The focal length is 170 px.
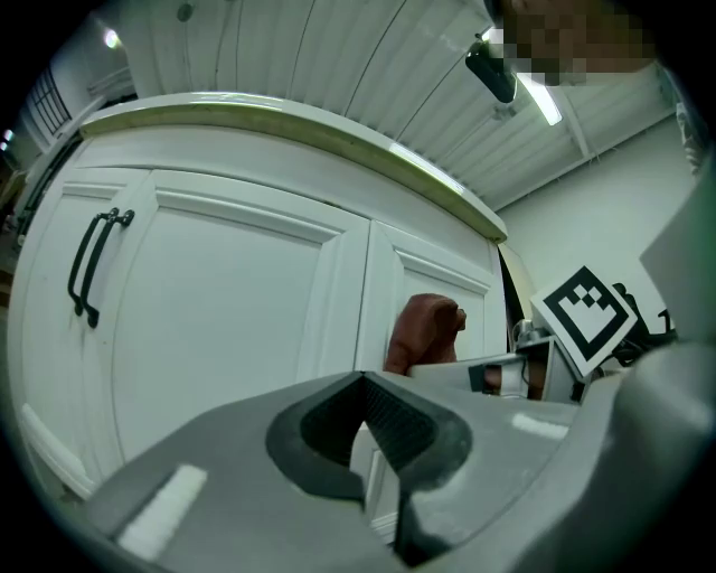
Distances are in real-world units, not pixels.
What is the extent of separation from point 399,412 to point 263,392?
119 millimetres

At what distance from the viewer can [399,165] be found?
0.711ft

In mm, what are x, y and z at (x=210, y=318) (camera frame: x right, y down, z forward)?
(-129, 27, 118)

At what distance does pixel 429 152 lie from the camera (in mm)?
1823

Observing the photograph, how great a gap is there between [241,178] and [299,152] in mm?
87

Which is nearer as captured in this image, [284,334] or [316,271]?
[284,334]

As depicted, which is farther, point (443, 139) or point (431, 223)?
point (443, 139)

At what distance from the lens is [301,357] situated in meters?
0.141

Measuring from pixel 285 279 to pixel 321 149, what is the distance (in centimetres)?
19.8

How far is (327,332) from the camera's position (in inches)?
5.99

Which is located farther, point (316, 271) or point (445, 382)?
point (316, 271)

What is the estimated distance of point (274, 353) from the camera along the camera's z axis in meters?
0.134

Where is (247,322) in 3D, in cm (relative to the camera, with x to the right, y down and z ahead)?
(-9.7, 3.1, 13.1)

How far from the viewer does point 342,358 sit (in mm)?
153

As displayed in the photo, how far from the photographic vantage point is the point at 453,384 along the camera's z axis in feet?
0.380

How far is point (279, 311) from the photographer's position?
0.144m

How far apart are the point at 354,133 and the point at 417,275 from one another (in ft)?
0.702
